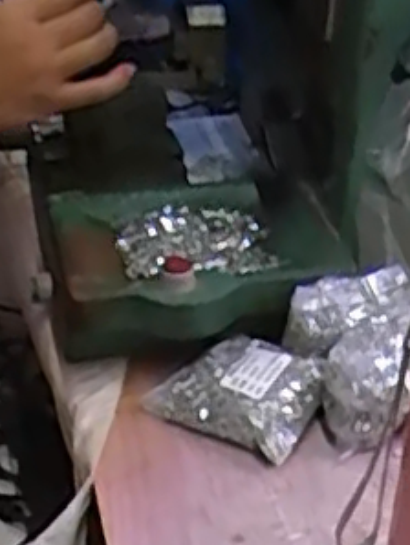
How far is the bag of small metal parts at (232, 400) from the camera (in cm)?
65.8
